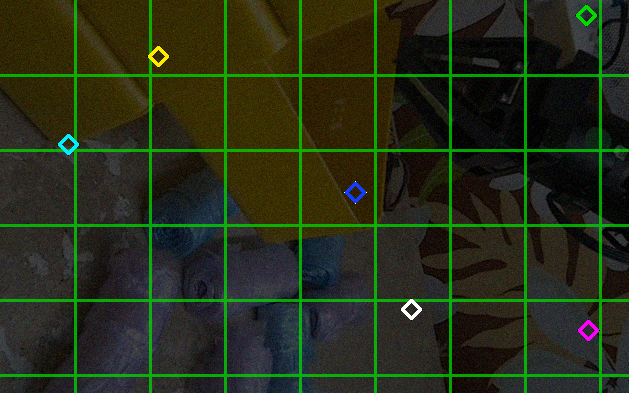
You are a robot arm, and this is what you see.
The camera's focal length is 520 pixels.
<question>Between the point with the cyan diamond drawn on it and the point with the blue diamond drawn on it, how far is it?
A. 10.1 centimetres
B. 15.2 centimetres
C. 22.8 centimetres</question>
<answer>B</answer>
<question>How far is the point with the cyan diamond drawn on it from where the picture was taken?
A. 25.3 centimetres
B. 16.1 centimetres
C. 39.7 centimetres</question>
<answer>A</answer>
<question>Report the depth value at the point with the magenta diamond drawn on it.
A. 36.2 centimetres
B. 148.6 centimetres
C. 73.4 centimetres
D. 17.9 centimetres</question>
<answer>C</answer>
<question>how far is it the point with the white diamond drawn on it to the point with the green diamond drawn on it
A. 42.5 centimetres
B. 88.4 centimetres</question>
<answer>A</answer>
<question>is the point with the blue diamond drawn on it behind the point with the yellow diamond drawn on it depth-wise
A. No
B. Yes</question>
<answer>B</answer>
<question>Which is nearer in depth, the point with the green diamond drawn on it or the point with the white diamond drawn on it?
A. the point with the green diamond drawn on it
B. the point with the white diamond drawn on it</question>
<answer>A</answer>
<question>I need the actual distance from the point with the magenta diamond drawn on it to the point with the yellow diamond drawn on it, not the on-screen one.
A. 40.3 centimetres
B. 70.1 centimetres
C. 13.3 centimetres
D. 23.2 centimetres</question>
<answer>B</answer>
